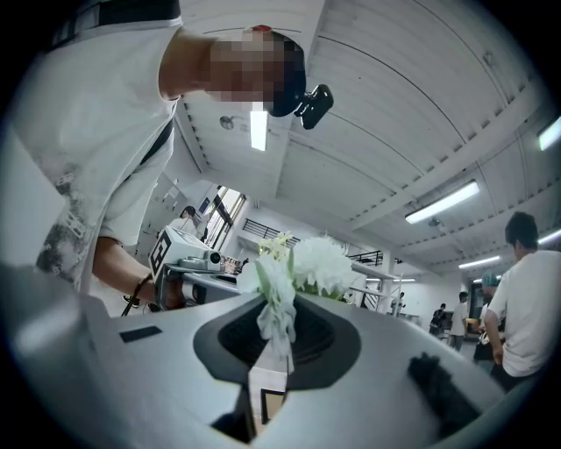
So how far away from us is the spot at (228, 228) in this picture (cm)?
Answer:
about 681.6 cm
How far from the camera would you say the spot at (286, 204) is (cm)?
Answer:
about 301.8 cm
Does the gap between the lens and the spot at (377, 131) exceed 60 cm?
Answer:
yes
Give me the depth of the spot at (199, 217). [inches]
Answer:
about 129.5 in
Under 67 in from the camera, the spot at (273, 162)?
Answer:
no
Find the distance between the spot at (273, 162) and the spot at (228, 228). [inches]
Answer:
about 215.8 in
